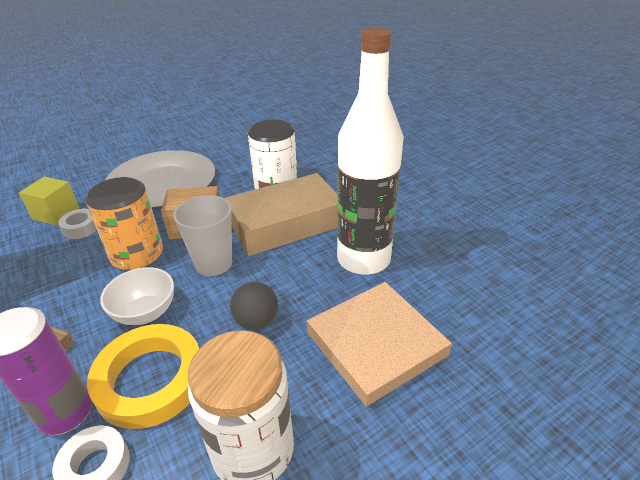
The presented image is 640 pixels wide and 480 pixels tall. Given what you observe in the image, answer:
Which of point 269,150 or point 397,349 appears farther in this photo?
point 269,150

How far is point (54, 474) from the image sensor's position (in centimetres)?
41.2

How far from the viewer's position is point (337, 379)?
50.5 centimetres

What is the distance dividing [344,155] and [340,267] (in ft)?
0.57

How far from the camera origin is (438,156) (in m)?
0.88

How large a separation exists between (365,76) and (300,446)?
0.38m

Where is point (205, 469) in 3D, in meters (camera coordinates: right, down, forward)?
(-0.106, 0.213, 0.432)

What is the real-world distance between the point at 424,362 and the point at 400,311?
2.77 inches

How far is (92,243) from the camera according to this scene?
0.69 meters

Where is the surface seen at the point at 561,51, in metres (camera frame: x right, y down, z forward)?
(0.694, -0.541, 1.338)

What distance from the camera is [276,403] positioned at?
0.36 m

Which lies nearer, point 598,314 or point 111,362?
point 111,362

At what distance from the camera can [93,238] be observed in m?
0.70

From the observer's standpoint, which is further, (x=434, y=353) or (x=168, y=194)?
(x=168, y=194)

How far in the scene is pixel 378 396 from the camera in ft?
1.58

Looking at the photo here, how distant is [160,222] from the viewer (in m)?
0.73

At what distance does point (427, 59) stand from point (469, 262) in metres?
0.85

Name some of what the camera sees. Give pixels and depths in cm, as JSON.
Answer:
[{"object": "cube", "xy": [49, 200], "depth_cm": 70.9}, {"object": "ball", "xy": [254, 305], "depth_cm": 52.4}]
